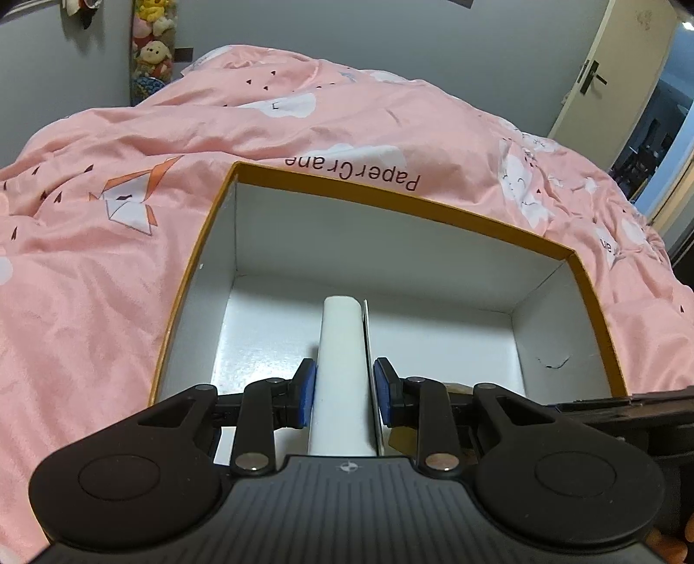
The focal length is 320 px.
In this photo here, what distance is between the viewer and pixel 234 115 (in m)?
0.362

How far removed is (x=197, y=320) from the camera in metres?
0.168

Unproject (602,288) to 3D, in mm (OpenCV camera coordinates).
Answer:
(336, -3, 333)

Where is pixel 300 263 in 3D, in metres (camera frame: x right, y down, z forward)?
(-0.039, -0.023, 0.264)

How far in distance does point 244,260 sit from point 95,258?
0.421ft

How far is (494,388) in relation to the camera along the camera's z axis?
0.094 m

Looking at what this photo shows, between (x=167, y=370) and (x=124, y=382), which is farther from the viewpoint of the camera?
(x=124, y=382)

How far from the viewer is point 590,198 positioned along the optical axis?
0.671 meters

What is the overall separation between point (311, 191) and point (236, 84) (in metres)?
0.439

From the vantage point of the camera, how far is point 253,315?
25.6 centimetres

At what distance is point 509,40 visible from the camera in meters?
1.259

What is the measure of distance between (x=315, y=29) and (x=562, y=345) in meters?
1.835

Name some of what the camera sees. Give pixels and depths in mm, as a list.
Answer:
- pink bedspread [109,261]: 203 mm
- white carton [341,368]: 142 mm

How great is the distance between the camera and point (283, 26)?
1.285 meters

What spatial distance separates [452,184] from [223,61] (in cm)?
62.2

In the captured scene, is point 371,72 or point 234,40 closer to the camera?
point 371,72

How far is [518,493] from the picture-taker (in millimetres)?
46

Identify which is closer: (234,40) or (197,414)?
(197,414)
